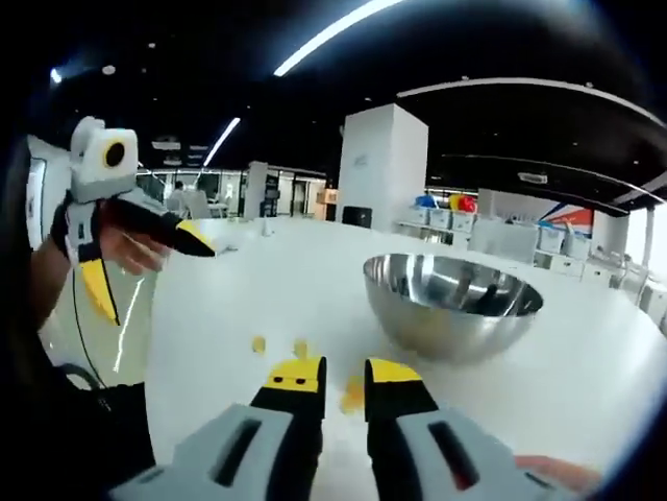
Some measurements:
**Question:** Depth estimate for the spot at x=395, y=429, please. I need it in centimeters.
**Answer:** 5.0 centimeters

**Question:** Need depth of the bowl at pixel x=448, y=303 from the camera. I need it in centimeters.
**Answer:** 24.8 centimeters

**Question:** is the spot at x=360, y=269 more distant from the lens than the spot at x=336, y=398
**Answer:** yes

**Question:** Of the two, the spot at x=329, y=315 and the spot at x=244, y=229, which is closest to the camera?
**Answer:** the spot at x=329, y=315

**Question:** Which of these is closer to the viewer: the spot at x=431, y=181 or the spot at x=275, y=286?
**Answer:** the spot at x=275, y=286

